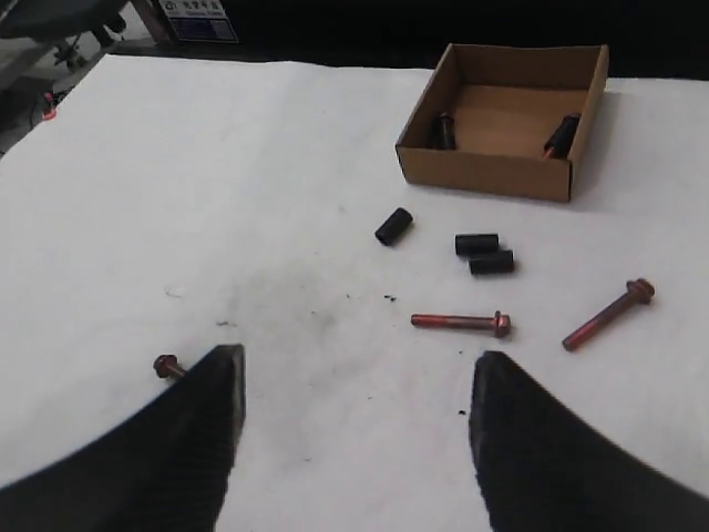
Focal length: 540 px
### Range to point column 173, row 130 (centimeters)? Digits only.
71.4

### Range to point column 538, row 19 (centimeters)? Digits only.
60.4

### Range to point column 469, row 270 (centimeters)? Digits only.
45.2

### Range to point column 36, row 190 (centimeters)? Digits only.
72.0

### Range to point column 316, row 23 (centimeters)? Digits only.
74.9

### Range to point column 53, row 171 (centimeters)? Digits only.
73.5

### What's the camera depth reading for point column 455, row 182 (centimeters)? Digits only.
49.9

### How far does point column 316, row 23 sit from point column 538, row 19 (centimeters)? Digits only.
29.7

